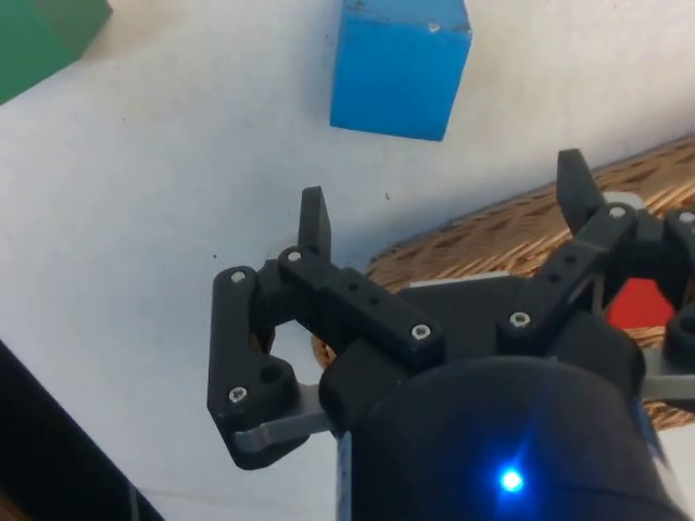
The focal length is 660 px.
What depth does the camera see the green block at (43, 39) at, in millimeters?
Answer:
Close to 260 millimeters.
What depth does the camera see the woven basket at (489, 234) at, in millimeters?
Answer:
Close to 344 millimeters.
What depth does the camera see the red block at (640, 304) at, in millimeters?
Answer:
Close to 327 millimeters.
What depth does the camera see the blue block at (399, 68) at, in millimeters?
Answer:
Close to 263 millimeters.
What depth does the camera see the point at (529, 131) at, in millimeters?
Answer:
Close to 338 millimeters.
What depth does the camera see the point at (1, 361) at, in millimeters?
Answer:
Close to 488 millimeters.
